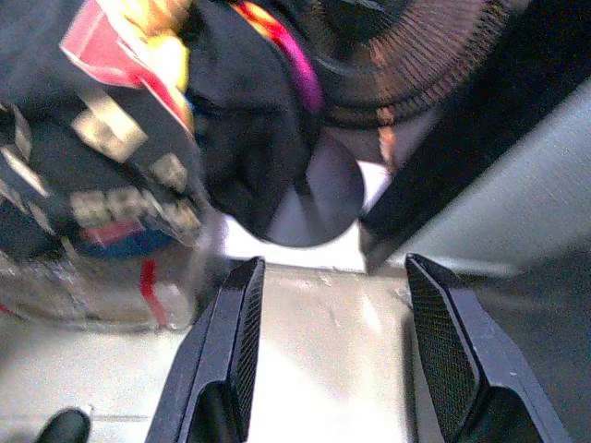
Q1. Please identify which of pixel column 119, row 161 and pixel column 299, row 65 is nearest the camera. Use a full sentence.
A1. Between pixel column 119, row 161 and pixel column 299, row 65, the one more in the foreground is pixel column 119, row 161.

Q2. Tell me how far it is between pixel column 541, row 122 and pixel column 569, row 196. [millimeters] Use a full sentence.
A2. Pixel column 541, row 122 and pixel column 569, row 196 sit about 219 mm from each other.

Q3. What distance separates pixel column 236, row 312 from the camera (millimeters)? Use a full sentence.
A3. In camera coordinates, pixel column 236, row 312 has a depth of 81 mm.

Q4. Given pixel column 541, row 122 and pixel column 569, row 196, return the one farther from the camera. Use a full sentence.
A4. Checking pixel column 541, row 122 against pixel column 569, row 196, the farther from the camera turns out to be pixel column 569, row 196.

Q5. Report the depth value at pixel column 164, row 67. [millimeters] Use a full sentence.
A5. The distance from the camera to pixel column 164, row 67 is 247 mm.

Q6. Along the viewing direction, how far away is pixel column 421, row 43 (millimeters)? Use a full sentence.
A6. Pixel column 421, row 43 lies at roughly 499 mm from the camera.

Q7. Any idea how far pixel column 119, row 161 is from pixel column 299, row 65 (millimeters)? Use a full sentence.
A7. From pixel column 119, row 161 to pixel column 299, row 65 it is 177 mm.

